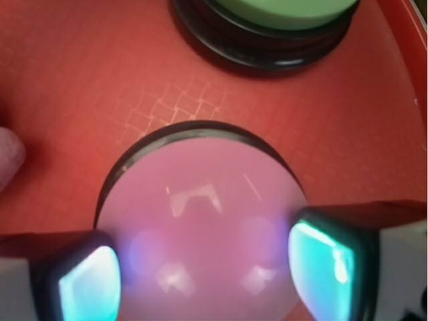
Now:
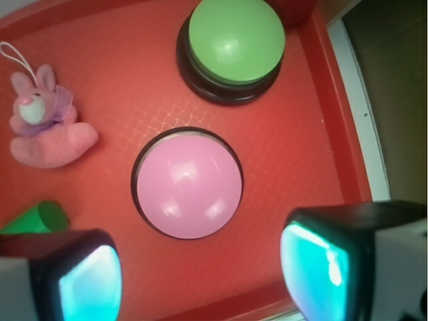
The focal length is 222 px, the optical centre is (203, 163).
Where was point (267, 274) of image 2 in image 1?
out of view
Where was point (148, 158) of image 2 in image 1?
[115, 194]
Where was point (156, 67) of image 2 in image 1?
[132, 18]
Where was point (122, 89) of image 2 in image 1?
[74, 62]
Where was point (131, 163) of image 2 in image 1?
[97, 193]
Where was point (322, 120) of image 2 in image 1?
[417, 100]
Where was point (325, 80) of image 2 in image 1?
[418, 35]
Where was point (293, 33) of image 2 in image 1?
out of view
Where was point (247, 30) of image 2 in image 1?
out of view
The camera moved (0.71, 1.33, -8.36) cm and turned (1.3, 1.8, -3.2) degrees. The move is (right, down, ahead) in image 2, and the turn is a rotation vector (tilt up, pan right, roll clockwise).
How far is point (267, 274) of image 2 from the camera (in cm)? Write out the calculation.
In image 1: out of view, so can't triangulate
Depth by eye: about 19.2 cm
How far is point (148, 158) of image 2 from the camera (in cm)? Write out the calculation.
In image 1: (115, 194)
Lens distortion: small
Without the rotation = (115, 194) rotated by (-1.3, -1.8, 3.2) degrees = (105, 194)
Shift in x = 105 - 148 = -43 px
Pixels from centre = 105 - 203 = -98 px
Depth = (focal length * move right - pixels from centre * move ahead) / shift = (222 * 0.71 - (-98) * (-8.36)) / (-43) = (157.62 - 819.28) / (-43) = -661.66 / (-43) = 15.4 cm
